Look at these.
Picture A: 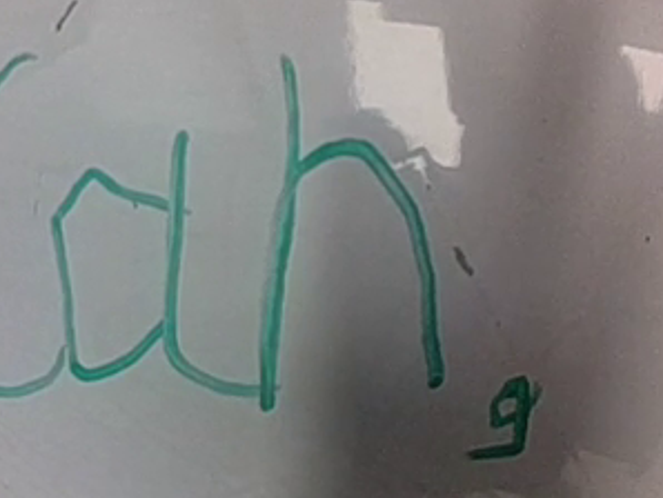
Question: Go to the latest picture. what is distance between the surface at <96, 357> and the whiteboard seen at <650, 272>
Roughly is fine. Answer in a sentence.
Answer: As the crow flies, the surface at <96, 357> to the whiteboard seen at <650, 272> is 8 cm.

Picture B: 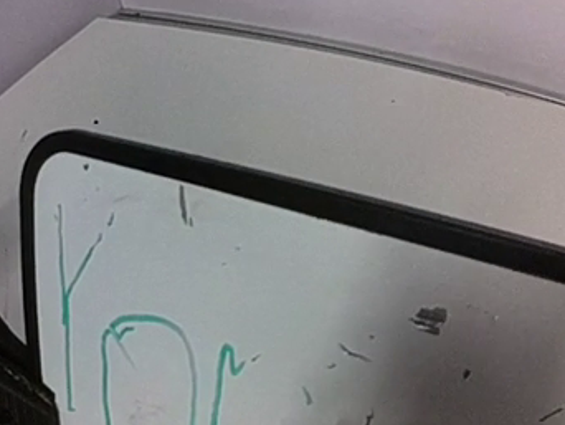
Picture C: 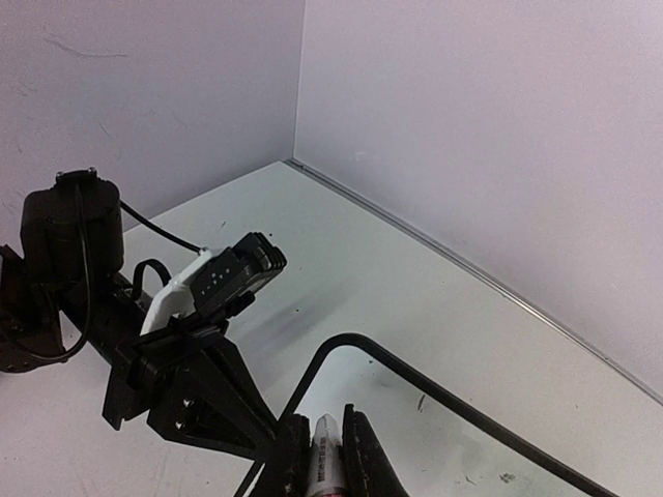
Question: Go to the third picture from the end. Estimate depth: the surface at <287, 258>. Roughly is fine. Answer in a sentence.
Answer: From where the picture was taken, the surface at <287, 258> is about 10 cm away.

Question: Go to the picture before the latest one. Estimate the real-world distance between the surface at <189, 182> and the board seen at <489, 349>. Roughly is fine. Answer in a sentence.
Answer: The direct distance between the surface at <189, 182> and the board seen at <489, 349> works out to 7 cm.

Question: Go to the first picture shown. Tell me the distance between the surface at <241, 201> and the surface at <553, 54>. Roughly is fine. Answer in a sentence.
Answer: Taking depth into account, the surface at <241, 201> and the surface at <553, 54> are 4 cm apart.

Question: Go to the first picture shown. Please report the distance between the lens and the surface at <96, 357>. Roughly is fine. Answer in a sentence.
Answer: The distance from the camera to the surface at <96, 357> is 11 cm.

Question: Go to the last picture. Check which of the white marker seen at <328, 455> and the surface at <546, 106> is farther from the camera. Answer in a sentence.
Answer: Between the surface at <546, 106> and the white marker seen at <328, 455>, the one that lies farther from the camera is the surface at <546, 106>.

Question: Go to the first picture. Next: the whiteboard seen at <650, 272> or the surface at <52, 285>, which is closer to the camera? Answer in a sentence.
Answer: Of the whiteboard seen at <650, 272> and the surface at <52, 285>, the camera is closer to the whiteboard seen at <650, 272>.

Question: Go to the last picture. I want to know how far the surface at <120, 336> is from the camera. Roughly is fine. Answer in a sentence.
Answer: Measured from the camera, the surface at <120, 336> is 20 cm away.

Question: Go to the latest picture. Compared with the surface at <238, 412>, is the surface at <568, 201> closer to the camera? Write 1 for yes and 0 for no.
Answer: 0

